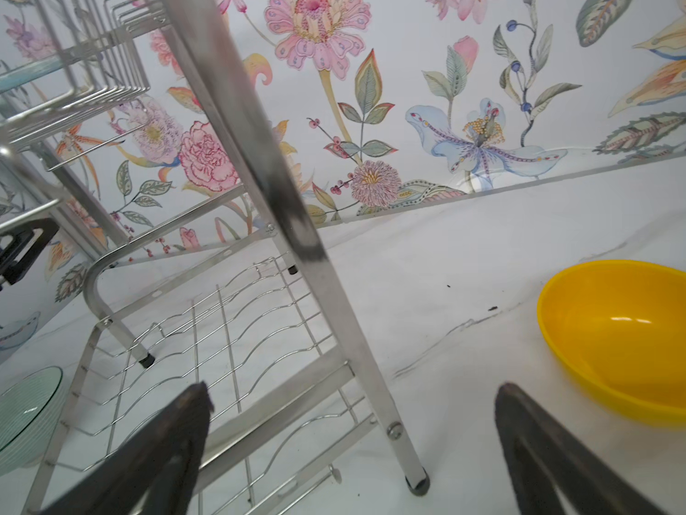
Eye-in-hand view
Give the horizontal offset in the image from the fingertips to the dish rack at [263, 321].
=> Roughly 11.1 centimetres to the left.
Give the horizontal offset in the image from the fingertips to the plain yellow round bowl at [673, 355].
=> Roughly 23.2 centimetres to the right.
Along the direction of approach, how far does the plain yellow round bowl lie ahead of the tips?
=> 9.1 centimetres ahead.
